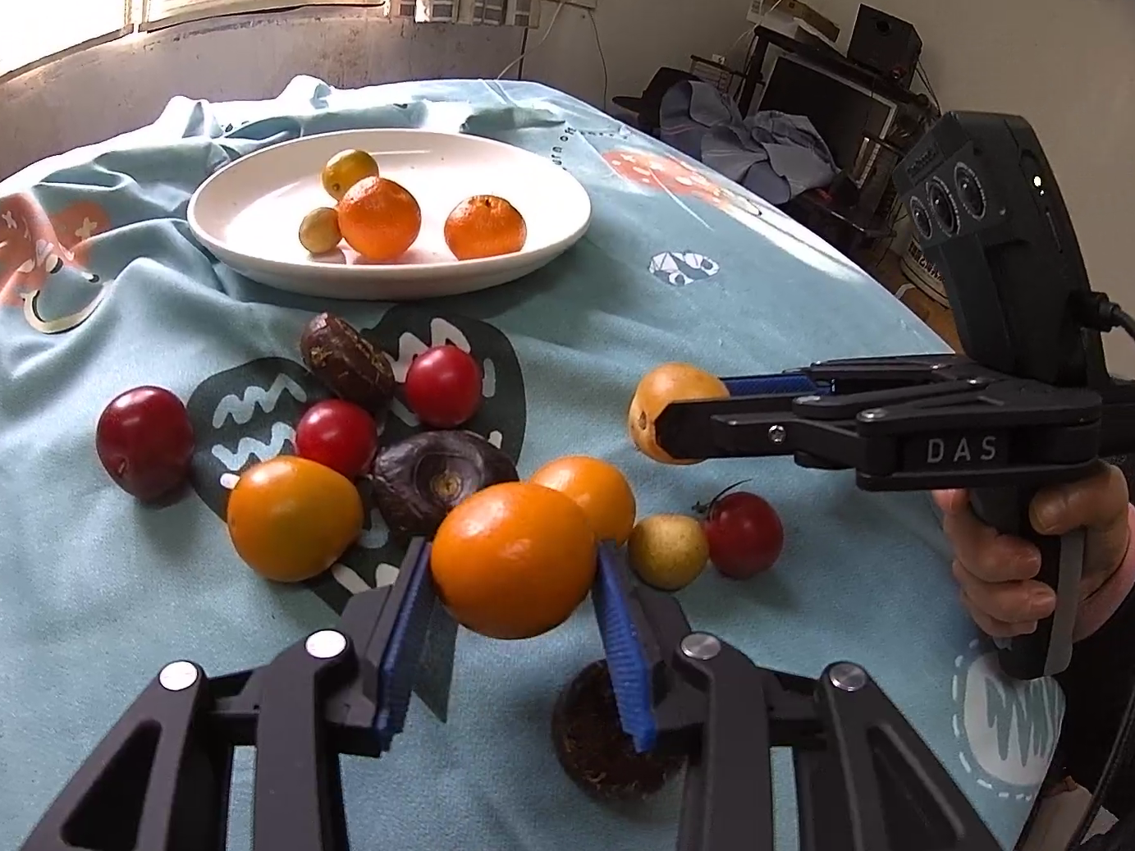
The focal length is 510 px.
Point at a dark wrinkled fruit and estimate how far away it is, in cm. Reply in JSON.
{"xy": [422, 476], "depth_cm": 15.6}
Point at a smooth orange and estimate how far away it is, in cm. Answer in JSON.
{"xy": [513, 558], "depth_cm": 9.9}
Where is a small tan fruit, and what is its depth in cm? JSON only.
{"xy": [668, 546], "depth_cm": 15.2}
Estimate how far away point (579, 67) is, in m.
1.118
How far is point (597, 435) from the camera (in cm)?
20.9
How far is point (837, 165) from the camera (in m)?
1.072
